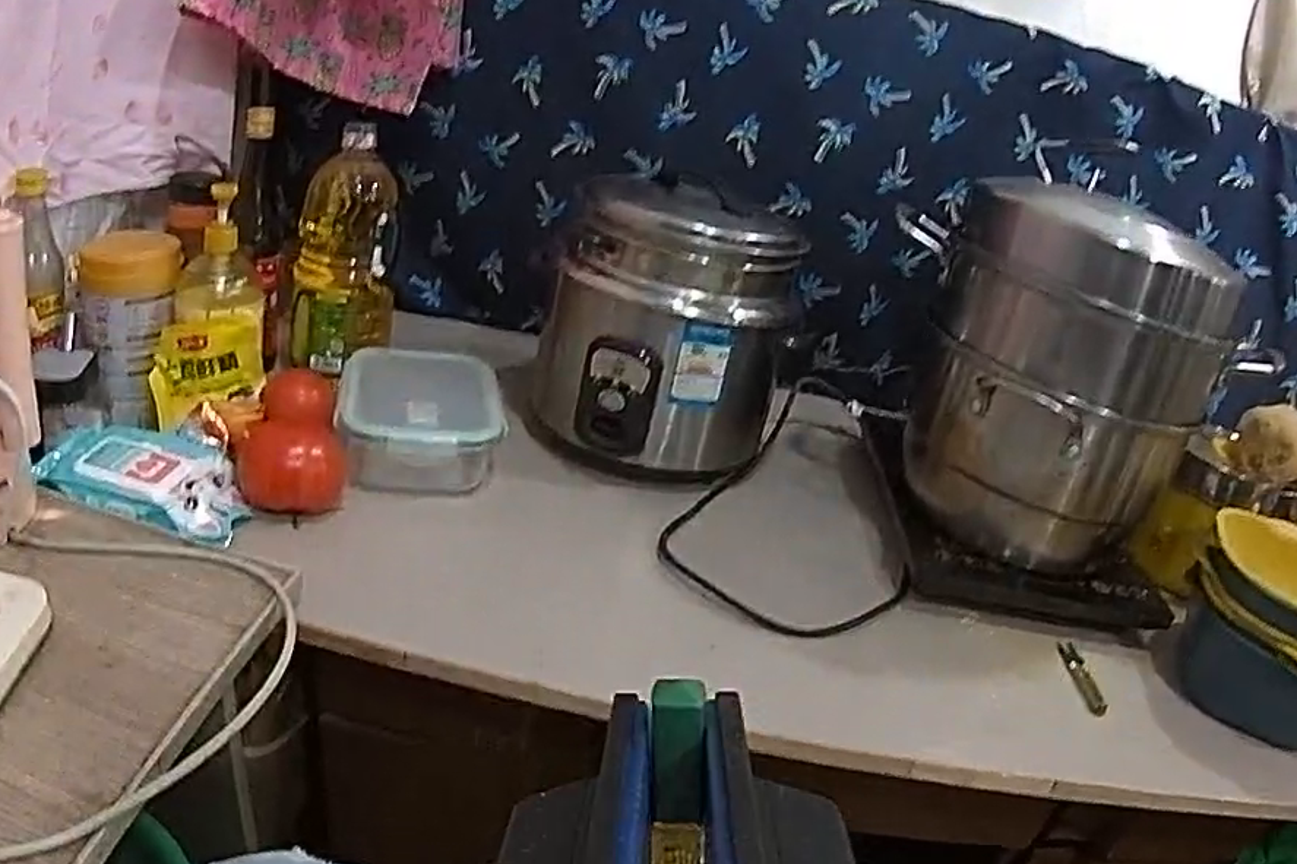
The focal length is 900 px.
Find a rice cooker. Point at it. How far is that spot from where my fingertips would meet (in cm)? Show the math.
Where the fingertips would meet: at (674, 719), depth ≈ 13.1 cm
Rice cooker: at (661, 323), depth ≈ 78.3 cm
Ahead = object depth − fingertip depth = 78.3 − 13.1 = 65.2 cm
Right of the fingertips ≈ -1.2 cm
Down from the fingertips ≈ -17.6 cm
Straight-line distance = √(ahead² + right² + down²) = √(65.2² + (-1.2)² + (-17.6)²) = 67.5 cm
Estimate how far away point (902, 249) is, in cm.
103.0
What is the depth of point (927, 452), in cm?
80.9
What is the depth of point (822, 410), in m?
1.145
